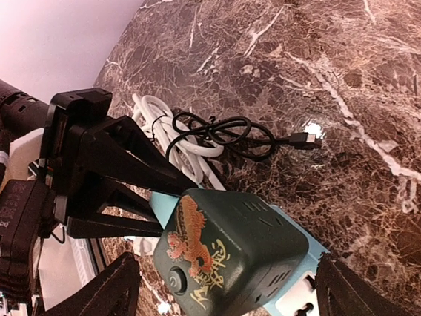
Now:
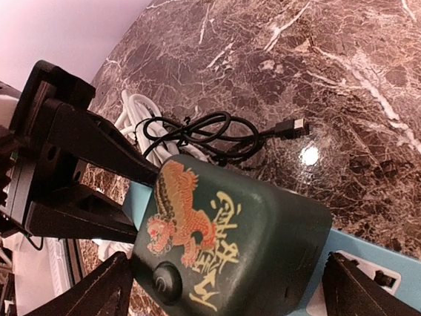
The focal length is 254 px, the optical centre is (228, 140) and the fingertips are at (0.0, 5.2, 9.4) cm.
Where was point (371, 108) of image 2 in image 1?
[330, 108]
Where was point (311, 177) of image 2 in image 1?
[282, 167]
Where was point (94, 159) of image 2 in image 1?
[119, 177]
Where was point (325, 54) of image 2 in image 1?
[294, 59]
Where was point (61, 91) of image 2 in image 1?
[79, 114]
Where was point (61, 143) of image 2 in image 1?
[88, 165]
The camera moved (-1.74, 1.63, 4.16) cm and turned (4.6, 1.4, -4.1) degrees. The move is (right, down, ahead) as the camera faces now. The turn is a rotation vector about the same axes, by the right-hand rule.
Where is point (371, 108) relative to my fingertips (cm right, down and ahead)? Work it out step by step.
Same point in image 1: (330, 108)
Lens distortion: too large to triangulate
Depth ≈ 14.5 cm
Right of the camera ≈ 9.2 cm
Down from the camera ≈ -2.0 cm
From the fingertips = (right, down, depth) - fingertips = (9.2, -2.0, 14.5) - (0.0, 5.2, 9.4) = (9.2, -7.2, 5.1) cm
Between the fingers? no
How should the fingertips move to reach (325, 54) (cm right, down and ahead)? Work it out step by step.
Same point in image 1: (294, 59)
Lens distortion: too large to triangulate
Depth ≈ 18.3 cm
Right of the camera ≈ 7.7 cm
Down from the camera ≈ -6.7 cm
From the fingertips = (right, down, depth) - fingertips = (7.7, -6.7, 18.3) - (0.0, 5.2, 9.4) = (7.7, -11.9, 8.9) cm
Between the fingers? no
